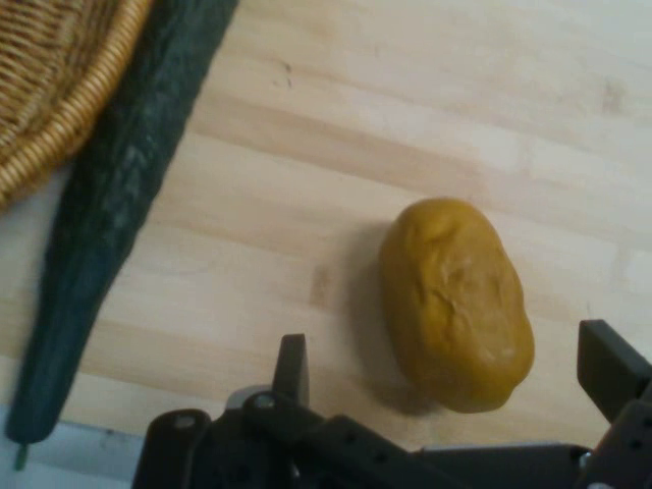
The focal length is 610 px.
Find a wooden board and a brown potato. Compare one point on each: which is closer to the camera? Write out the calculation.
Wooden board: at (408, 112), depth ≈ 32.1 cm
Brown potato: at (455, 303), depth ≈ 24.4 cm
Depths: 24.4 < 32.1
Closer to the camera: brown potato
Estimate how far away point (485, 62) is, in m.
0.336
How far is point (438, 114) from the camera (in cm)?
32.4
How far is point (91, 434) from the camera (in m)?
0.259
